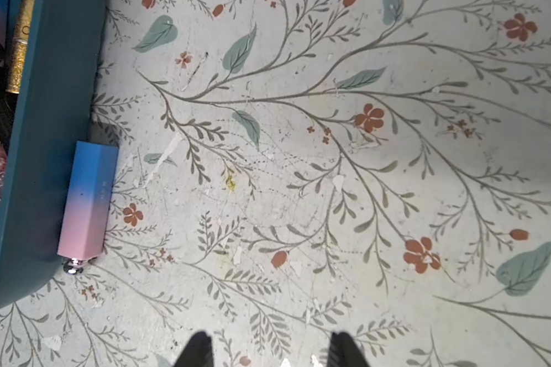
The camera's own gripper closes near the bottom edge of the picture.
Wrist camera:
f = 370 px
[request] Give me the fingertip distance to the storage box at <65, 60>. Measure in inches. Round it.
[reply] approximately 8in
